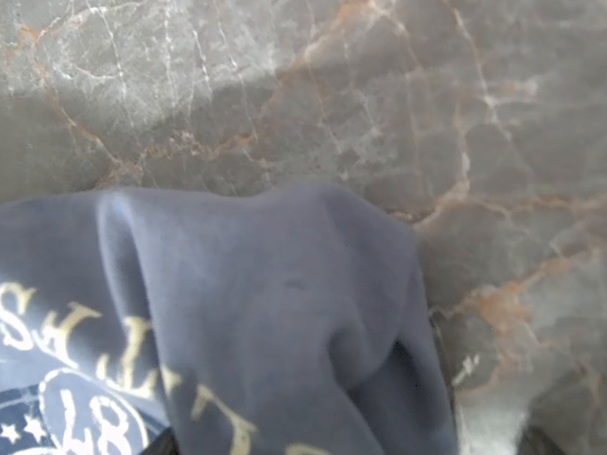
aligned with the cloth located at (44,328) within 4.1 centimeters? No
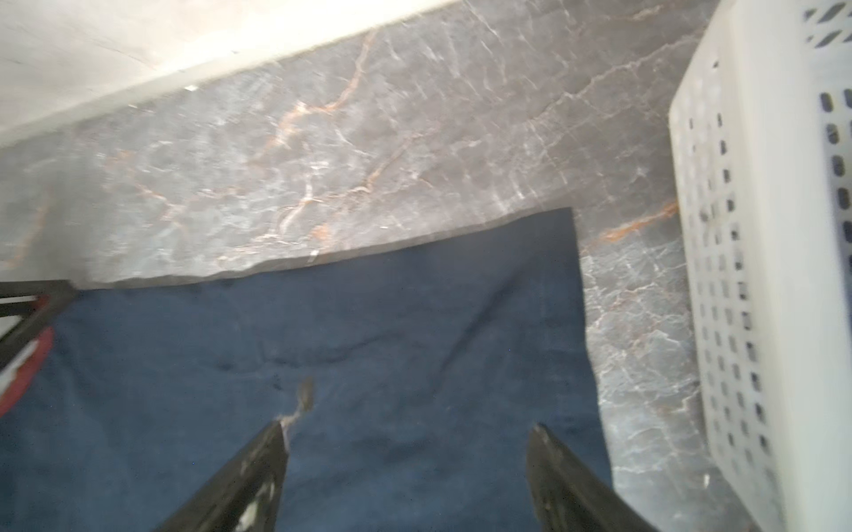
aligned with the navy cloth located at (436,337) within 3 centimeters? No
